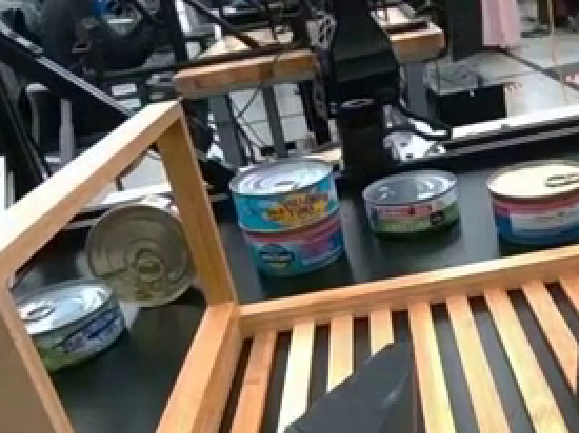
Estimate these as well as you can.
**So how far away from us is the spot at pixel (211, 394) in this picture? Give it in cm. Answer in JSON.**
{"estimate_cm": 40.5}

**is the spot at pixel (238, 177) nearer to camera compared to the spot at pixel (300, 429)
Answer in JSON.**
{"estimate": false}

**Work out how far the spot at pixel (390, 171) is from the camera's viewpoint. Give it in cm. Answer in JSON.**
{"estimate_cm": 75.1}

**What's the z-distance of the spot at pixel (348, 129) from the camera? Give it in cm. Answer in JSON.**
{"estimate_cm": 73.7}

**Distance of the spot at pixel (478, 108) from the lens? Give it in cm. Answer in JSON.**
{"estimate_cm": 189.6}

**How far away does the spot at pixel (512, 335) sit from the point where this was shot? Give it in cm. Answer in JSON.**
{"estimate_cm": 41.1}

